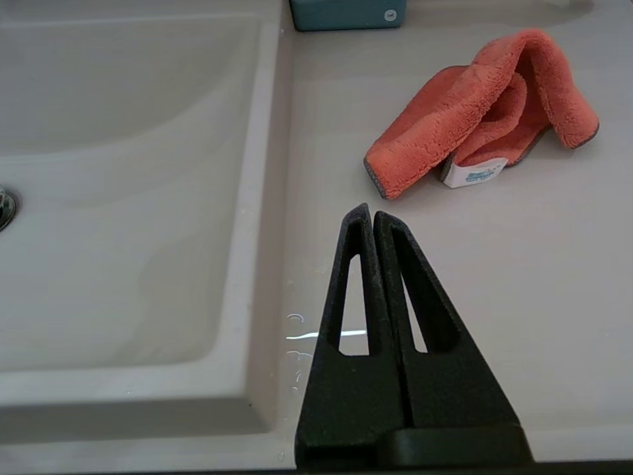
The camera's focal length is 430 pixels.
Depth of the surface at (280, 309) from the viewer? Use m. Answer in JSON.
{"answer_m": 0.281}
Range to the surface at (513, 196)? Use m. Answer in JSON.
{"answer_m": 0.314}
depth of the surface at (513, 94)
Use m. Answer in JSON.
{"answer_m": 0.293}
